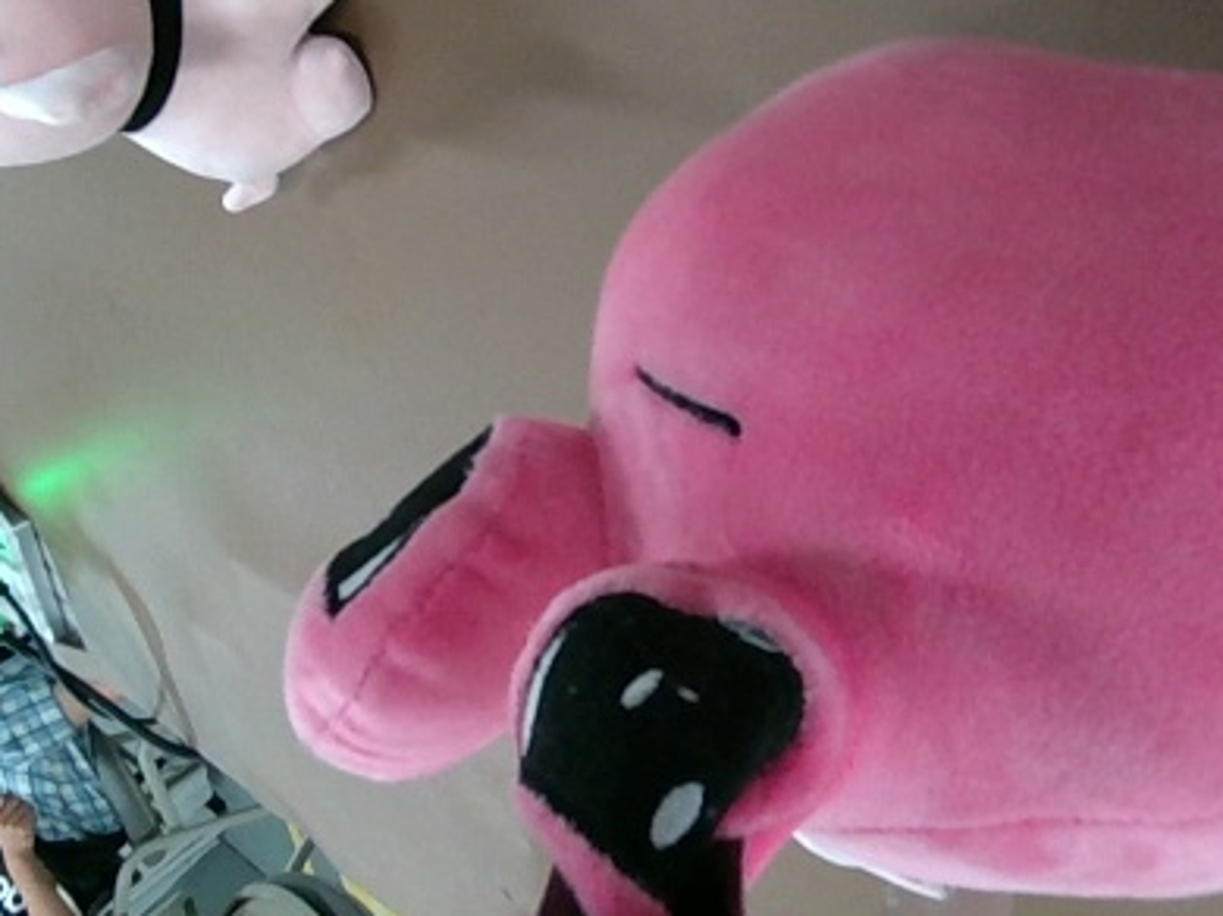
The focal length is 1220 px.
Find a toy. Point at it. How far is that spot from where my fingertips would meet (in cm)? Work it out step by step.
Where the fingertips would meet: at (655, 867), depth ≈ 16.4 cm
Toy: at (1099, 484), depth ≈ 16.6 cm
Forward = object depth - fingertip depth = 16.6 - 16.4 = 0.2 cm
Right of the fingertips ≈ 6.1 cm
Down from the fingertips ≈ -5.2 cm
Straight-line distance = √(forward² + right² + down²) = √(0.2² + 6.1² + (-5.2)²) = 8.0 cm
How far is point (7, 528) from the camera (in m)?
1.056
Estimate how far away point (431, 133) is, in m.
0.491
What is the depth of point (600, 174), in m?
0.446
